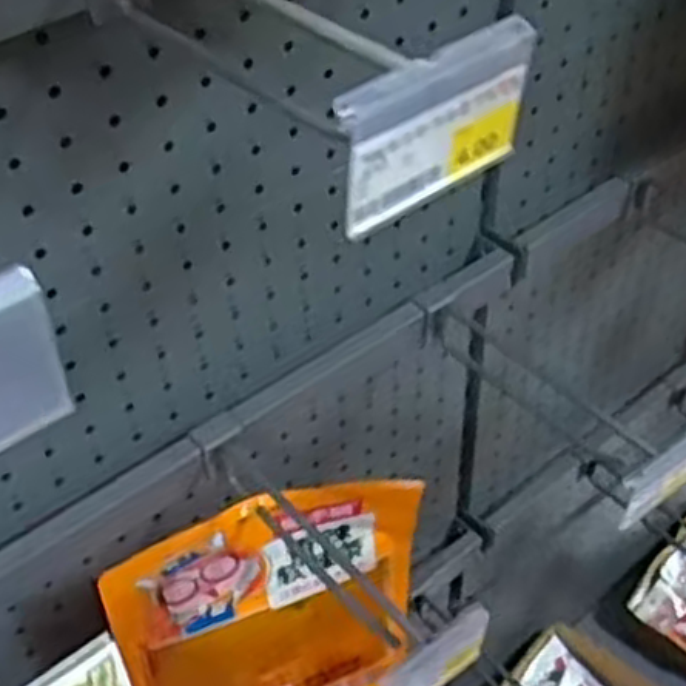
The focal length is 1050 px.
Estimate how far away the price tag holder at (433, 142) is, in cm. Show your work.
Edges: (524, 20), (350, 240)
Actual span ≈ 7.5 cm
Apparent span = sqrt((524 - 350)^2 + (240 - 20)^2) = 280 px
Depth = focal length * actual span / apparent span = 1050 * 7.5 / 280 = 28.1 cm
